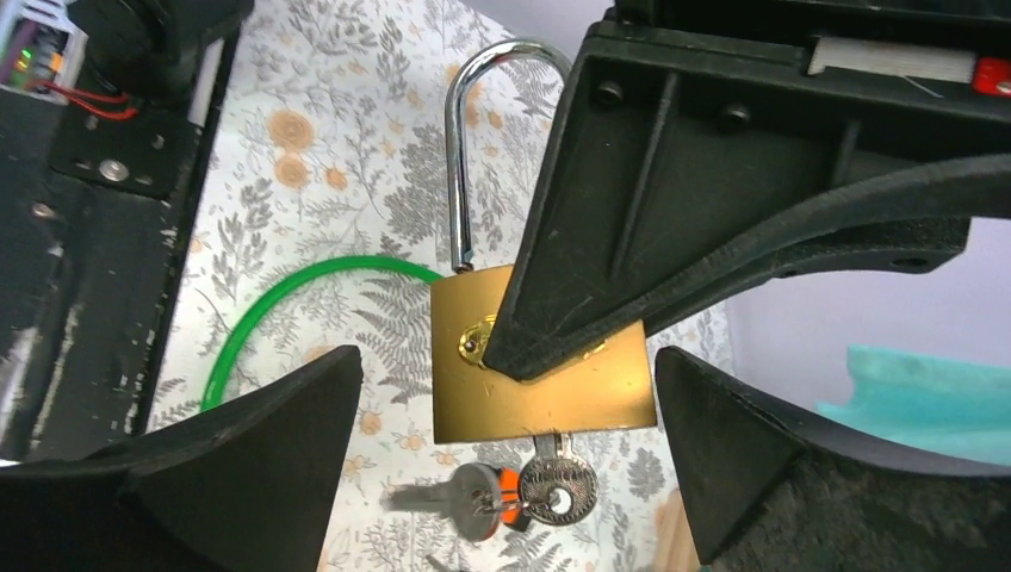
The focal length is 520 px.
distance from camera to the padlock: 12.7 centimetres
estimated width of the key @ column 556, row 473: 1.9 centimetres
